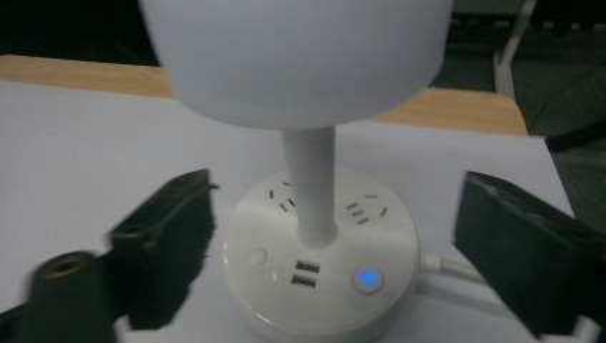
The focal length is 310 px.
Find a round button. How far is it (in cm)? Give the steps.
Position in the image: (366, 277)
Endpoints: (352, 280), (382, 280)
Span in the image = 382 - 352 = 30 px
True span: about 1.6 cm
Depth = focal length * true span / span in the image = 310 * 1.6 / 30 = 16.5 cm
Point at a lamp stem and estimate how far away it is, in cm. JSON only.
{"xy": [308, 143], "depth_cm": 12.6}
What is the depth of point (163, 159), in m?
0.29
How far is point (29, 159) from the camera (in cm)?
30.3
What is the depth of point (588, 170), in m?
1.08
